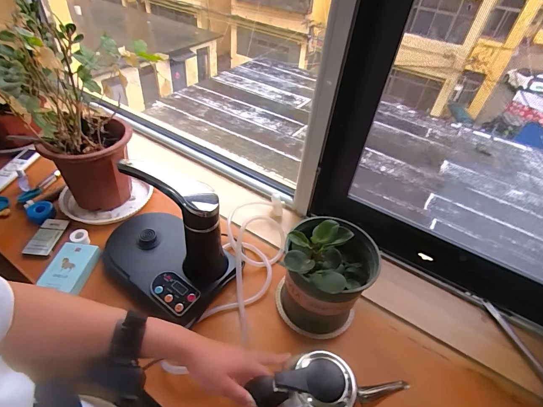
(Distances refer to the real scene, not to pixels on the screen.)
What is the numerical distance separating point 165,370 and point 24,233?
1.570 ft

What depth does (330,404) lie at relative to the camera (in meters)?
0.396

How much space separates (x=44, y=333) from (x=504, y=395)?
2.269 ft

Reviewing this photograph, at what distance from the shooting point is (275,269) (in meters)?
0.683

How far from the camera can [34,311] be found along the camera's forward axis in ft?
1.174

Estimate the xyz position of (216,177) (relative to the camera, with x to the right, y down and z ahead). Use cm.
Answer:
(-15.4, -7.3, 88.3)

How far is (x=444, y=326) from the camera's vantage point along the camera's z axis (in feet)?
2.007

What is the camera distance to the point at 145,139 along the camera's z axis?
0.965m

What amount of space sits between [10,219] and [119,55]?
457 mm

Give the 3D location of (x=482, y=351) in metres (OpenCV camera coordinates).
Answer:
(0.379, 0.267, 0.590)

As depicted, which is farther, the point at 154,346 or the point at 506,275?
the point at 506,275

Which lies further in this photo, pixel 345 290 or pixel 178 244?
pixel 178 244

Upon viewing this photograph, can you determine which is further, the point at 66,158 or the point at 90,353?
the point at 66,158

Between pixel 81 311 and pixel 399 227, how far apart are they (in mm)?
639

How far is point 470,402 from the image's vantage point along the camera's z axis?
1.706ft

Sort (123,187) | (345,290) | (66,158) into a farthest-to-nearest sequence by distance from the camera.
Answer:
1. (123,187)
2. (66,158)
3. (345,290)

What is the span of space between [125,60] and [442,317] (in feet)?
2.633

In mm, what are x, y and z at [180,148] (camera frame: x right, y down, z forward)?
(-272, -165, 935)

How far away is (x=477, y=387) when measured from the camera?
1.776 feet

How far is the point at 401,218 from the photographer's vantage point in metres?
0.732

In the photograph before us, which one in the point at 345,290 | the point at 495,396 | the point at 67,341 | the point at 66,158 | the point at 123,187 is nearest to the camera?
the point at 67,341

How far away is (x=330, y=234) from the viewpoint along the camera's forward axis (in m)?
0.447

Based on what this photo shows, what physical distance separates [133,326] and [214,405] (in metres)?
0.194
